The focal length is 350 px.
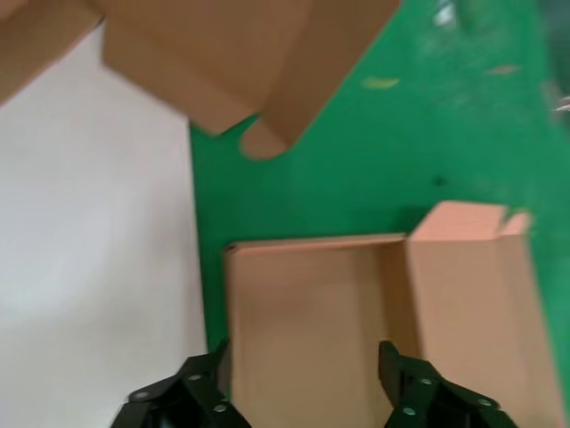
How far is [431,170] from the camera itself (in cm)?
42.6

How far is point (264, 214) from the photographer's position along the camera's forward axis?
1.119 feet

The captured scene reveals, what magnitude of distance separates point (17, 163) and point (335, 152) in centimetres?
29.2

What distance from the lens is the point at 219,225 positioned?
1.064 ft

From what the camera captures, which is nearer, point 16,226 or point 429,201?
point 16,226

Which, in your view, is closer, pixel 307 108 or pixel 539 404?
pixel 307 108

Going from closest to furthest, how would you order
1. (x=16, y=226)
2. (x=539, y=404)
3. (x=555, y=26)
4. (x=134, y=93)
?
(x=16, y=226)
(x=134, y=93)
(x=539, y=404)
(x=555, y=26)

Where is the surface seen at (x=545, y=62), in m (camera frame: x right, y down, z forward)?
(0.418, -0.248, 0.558)

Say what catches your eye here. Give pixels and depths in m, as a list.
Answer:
- box [303, 339]: 0.325 m

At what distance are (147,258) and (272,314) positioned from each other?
4.76 inches

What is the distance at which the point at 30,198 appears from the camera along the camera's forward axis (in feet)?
0.911

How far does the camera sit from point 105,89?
12.43 inches

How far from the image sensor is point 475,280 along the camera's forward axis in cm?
40.4

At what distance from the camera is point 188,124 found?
0.335 meters

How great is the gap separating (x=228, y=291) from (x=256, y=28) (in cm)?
21.8

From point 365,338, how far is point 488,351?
0.521 feet

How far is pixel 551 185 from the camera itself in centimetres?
49.7

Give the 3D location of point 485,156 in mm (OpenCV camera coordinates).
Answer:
(267, -80, 464)
